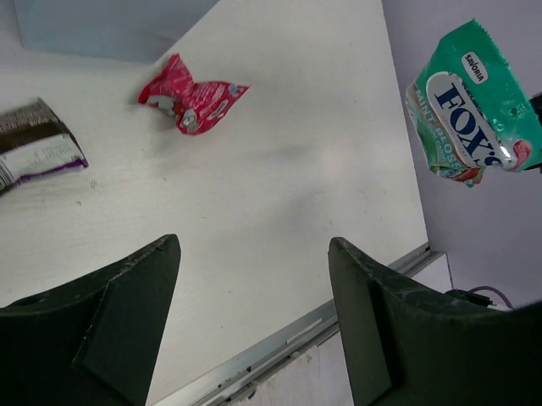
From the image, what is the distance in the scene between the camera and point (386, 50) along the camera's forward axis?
27.34 inches

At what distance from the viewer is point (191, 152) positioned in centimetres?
35.1

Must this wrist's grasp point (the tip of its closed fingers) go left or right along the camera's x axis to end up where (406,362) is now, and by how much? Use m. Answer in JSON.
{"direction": "right", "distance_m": 0.034}

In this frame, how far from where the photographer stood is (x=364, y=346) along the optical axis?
96 millimetres

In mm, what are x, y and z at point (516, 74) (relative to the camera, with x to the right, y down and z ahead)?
(471, -248, 616)

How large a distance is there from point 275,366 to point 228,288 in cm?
12.2

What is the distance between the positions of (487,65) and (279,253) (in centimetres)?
28.2

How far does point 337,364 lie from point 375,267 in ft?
1.397

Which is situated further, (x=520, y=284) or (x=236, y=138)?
(x=520, y=284)

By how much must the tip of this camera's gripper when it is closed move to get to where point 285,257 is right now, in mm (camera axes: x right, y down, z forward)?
(32, 49, 277)

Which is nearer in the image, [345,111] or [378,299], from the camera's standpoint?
[378,299]

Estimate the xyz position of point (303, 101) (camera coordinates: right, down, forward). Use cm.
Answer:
(5.7, -15.4, 48.7)

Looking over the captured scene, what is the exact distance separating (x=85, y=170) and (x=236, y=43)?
0.810ft

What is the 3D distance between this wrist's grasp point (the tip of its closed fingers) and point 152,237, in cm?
19.2

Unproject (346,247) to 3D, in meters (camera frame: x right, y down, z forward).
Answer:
(0.030, 0.015, 0.123)

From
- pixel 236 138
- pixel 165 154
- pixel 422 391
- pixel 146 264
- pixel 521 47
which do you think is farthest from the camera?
pixel 521 47

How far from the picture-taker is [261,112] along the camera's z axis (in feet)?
1.400

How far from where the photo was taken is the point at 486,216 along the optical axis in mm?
694

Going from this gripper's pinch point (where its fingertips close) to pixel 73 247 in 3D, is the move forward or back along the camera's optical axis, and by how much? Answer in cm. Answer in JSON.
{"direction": "forward", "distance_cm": 11.8}

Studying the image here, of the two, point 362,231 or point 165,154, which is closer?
point 165,154

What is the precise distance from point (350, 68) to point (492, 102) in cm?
38.0

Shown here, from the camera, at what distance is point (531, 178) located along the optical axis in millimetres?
631

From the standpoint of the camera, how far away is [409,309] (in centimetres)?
6.8

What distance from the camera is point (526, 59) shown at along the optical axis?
0.603 meters

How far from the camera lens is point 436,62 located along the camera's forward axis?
259 millimetres

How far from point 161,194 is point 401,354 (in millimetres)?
288

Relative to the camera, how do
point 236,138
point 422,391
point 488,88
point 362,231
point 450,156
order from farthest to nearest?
1. point 362,231
2. point 236,138
3. point 450,156
4. point 488,88
5. point 422,391
